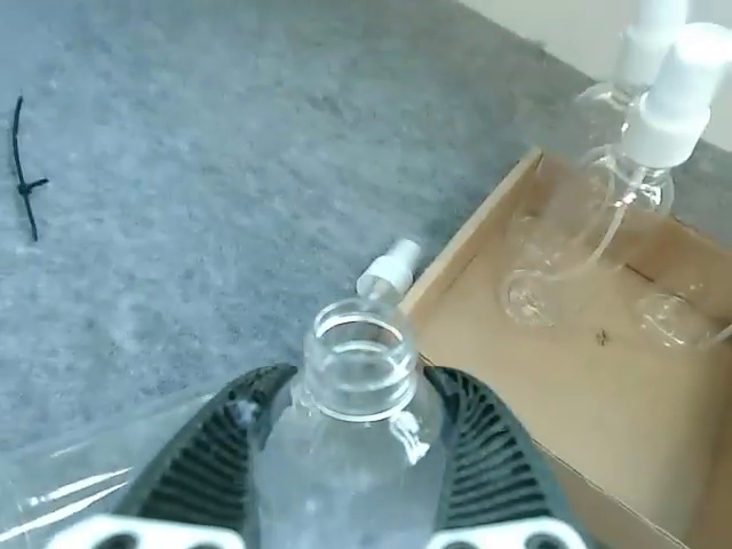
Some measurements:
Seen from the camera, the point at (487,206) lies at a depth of 246 mm.
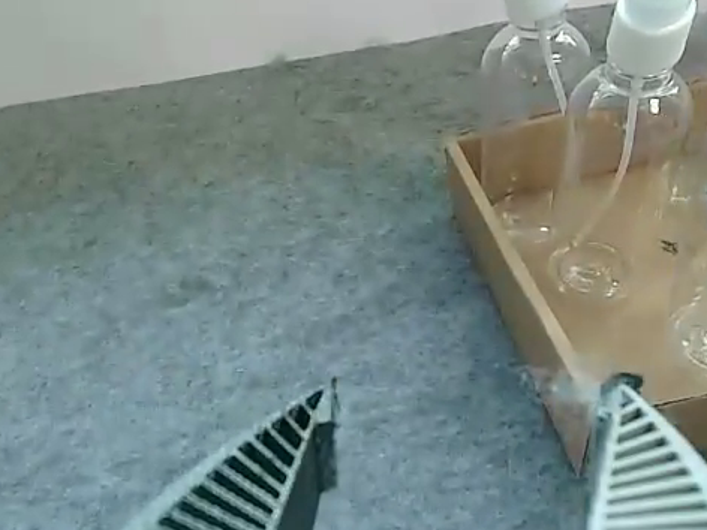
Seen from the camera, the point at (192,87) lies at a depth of 449 mm.
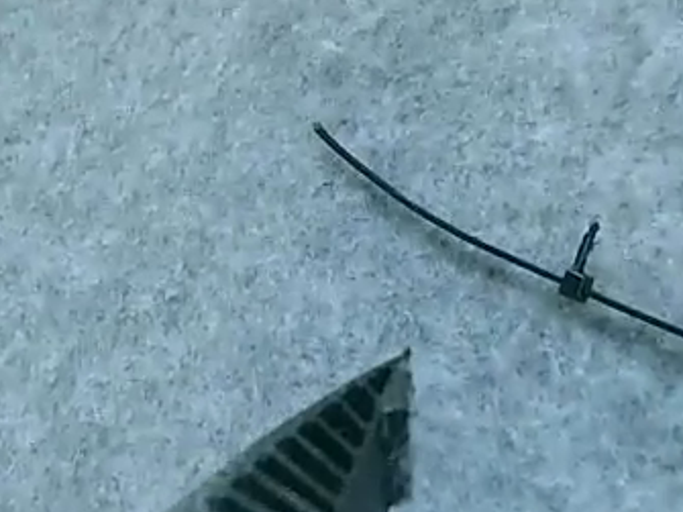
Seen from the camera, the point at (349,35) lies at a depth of 214 mm.
